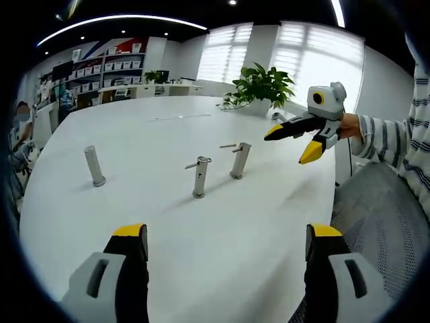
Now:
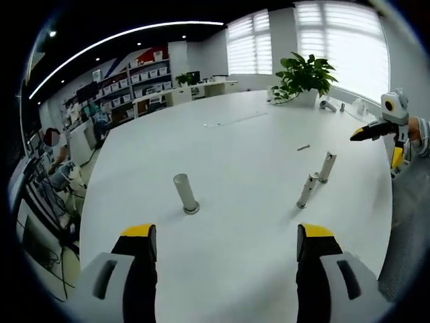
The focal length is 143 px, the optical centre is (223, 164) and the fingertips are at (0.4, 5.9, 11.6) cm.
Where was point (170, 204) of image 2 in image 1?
[85, 177]
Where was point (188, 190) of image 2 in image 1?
[96, 164]
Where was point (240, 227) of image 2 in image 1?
[129, 204]
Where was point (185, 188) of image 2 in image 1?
[93, 161]
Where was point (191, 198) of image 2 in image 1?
[99, 172]
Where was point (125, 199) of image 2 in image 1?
[58, 171]
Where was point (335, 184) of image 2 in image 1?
[250, 180]
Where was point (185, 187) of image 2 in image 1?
[93, 161]
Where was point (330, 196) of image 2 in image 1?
[240, 191]
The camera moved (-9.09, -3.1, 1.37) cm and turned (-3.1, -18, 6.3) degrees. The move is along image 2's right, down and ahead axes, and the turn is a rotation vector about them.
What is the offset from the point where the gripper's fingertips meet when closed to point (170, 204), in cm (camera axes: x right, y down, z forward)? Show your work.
In image 1: (85, 177)
Lens distortion: too large to triangulate
Depth ≈ 22.3 cm
Right of the camera ≈ -9.0 cm
Down from the camera ≈ 6.7 cm
From the fingertips = (right, down, depth) − fingertips = (-9.0, 6.7, 22.3) − (0.4, 5.9, 11.6) = (-9.4, 0.8, 10.7) cm
Would closing now pinch that exact spot? no
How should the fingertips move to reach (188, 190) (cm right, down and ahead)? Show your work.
In image 1: (96, 164)
Lens distortion: too large to triangulate
Depth ≈ 18.5 cm
Right of the camera ≈ -4.7 cm
Down from the camera ≈ 3.5 cm
From the fingertips = (right, down, depth) − fingertips = (-4.7, 3.5, 18.5) − (0.4, 5.9, 11.6) = (-5.1, -2.4, 6.9) cm
Would closing now pinch that exact spot? no
